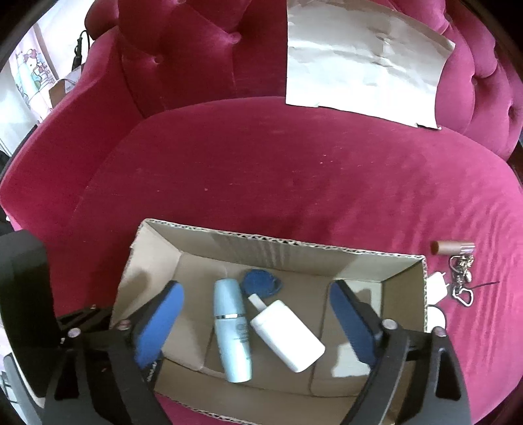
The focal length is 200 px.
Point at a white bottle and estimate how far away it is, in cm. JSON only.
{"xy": [288, 335], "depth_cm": 11.7}
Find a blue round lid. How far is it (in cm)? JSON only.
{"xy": [259, 281], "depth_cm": 17.1}
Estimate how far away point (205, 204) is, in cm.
22.5
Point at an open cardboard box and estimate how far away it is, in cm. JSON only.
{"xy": [280, 244], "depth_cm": 12.2}
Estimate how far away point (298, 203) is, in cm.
20.9
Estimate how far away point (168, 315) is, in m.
0.09
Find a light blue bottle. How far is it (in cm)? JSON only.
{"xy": [233, 330], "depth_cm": 13.9}
